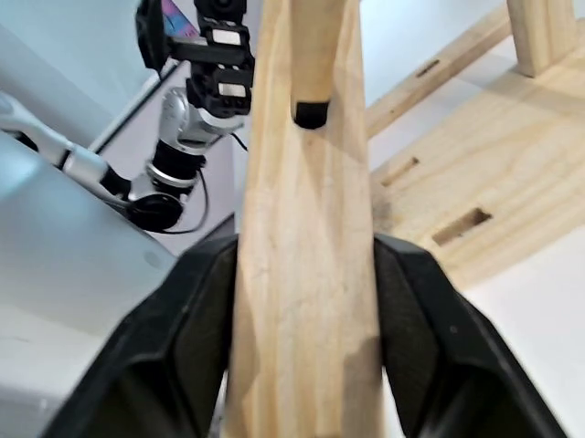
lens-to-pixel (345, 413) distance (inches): 2.8
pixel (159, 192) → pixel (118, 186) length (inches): 2.2
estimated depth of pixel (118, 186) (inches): 15.8
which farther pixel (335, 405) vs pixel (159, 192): pixel (159, 192)
